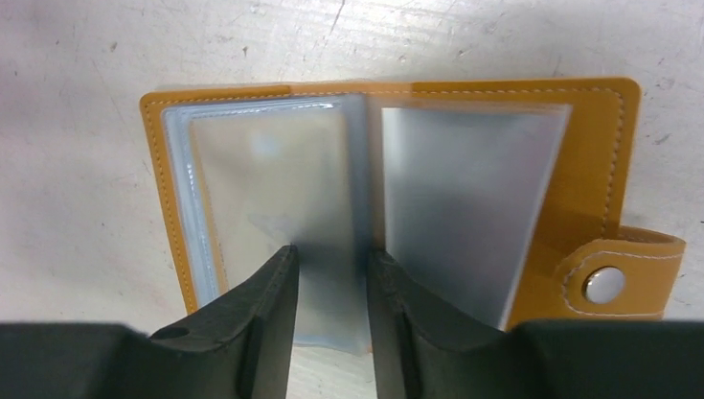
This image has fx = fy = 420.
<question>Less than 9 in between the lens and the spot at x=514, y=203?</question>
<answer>Yes</answer>
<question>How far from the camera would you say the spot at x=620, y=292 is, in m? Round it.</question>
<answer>0.12 m</answer>
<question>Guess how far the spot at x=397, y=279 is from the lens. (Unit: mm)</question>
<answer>107 mm</answer>
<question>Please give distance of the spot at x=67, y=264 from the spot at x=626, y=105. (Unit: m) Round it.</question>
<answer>0.24 m</answer>
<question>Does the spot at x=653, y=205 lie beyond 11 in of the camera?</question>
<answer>No</answer>
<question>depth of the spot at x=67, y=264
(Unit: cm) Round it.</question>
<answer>20 cm</answer>
